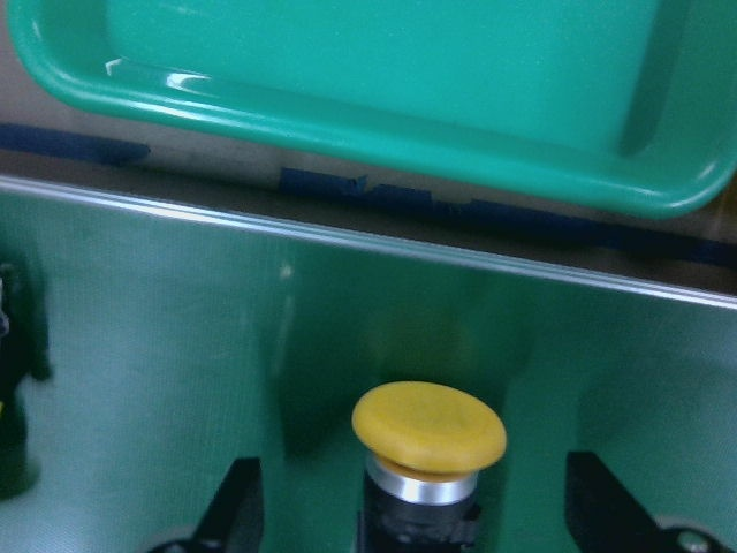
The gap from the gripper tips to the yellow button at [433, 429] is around 1.3 inches.
